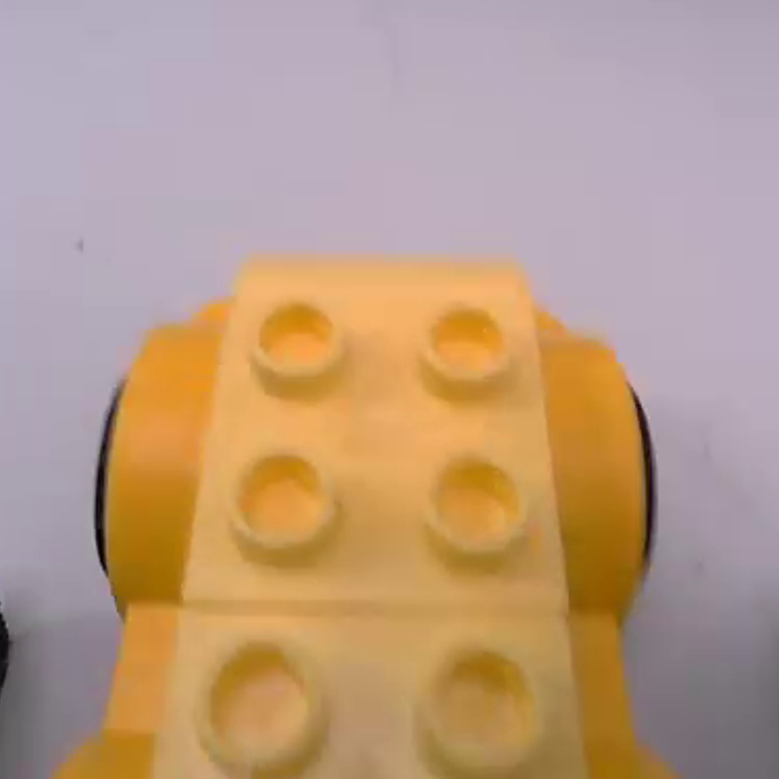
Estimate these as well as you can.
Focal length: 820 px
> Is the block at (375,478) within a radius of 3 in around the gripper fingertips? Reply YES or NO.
YES
